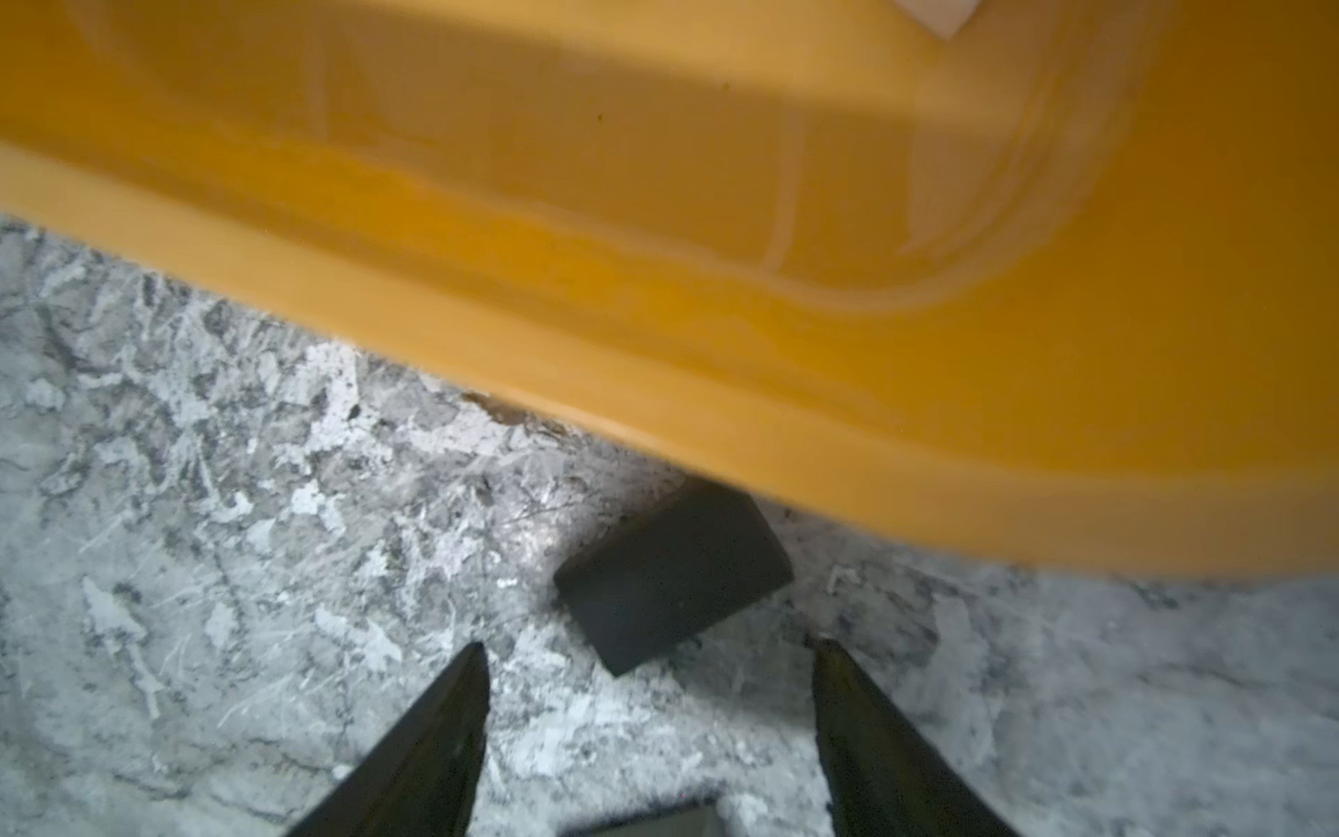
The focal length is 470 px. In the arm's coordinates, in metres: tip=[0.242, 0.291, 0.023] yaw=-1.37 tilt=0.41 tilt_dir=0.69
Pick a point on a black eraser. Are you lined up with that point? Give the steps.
Black eraser: at (671, 571)
Where the gripper would land: (659, 664)
Gap right in the picture ~ 0.003 m
Gap up in the picture ~ 0.020 m
Picture right, in the arm's axes = (cos(yaw), sin(yaw)) = (cos(-1.37), sin(-1.37)) = (0.199, -0.980)
Picture up, in the arm's axes = (-sin(yaw), cos(yaw)) = (0.980, 0.199)
Move = gap right * picture right + gap up * picture up = 0.003 * (0.199, -0.980) + 0.020 * (0.980, 0.199) = (0.020, 0.001) m
New position = tip + move = (0.242, 0.291) + (0.020, 0.001) = (0.262, 0.292) m
Length of the move = sqrt(0.020**2 + 0.001**2) = 0.02002 m
Lined up (within 0.02 m)? 0.02002 >= 0.02, so no
